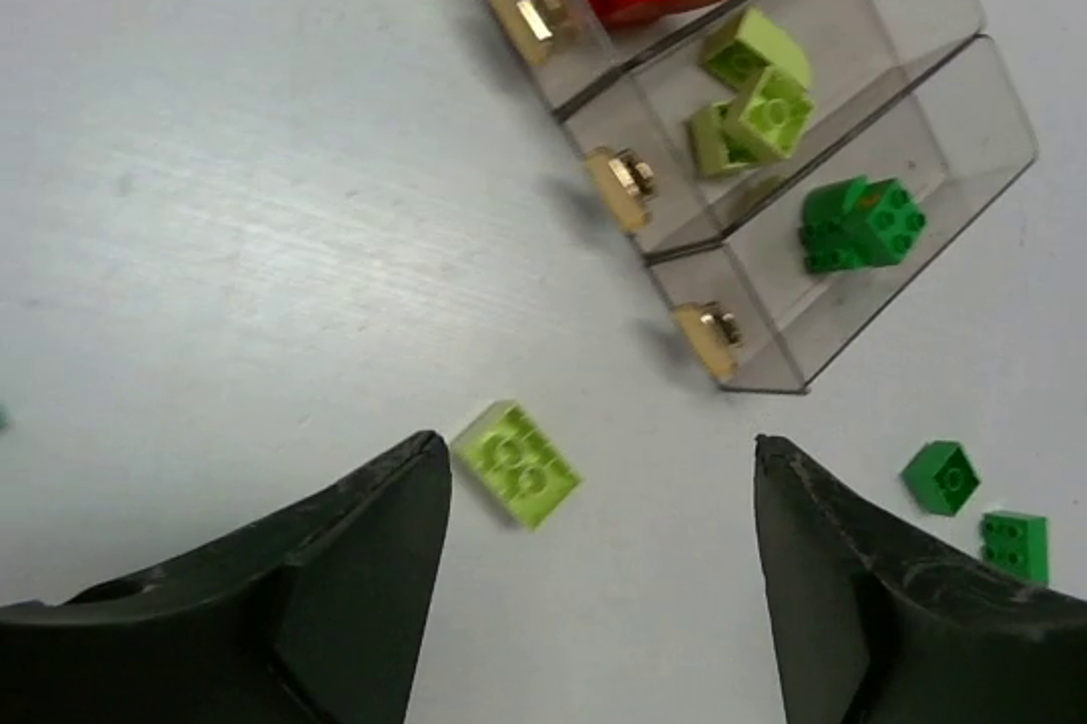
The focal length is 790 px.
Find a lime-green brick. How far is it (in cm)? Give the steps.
Position in the image: (507, 451)
Endpoints: (479, 420), (555, 506)
Size in the image = √((555 − 479)² + (506 − 420)²) = 115 px
Real size ≈ 5.0 cm
Distance from the camera = focal length × real size / size in the image = 790 × 5.0 / 115 = 34.3 cm
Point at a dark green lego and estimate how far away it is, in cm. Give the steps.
Position in the image: (939, 477)
Endpoints: (918, 503), (965, 456)
Size in the image = √((965 − 918)² + (503 − 456)²) = 66 px
Real size ≈ 3.9 cm
Distance from the camera = focal length × real size / size in the image = 790 × 3.9 / 66 = 46.7 cm
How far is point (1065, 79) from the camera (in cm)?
55.6
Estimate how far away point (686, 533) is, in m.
0.394
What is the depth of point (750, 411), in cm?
41.5
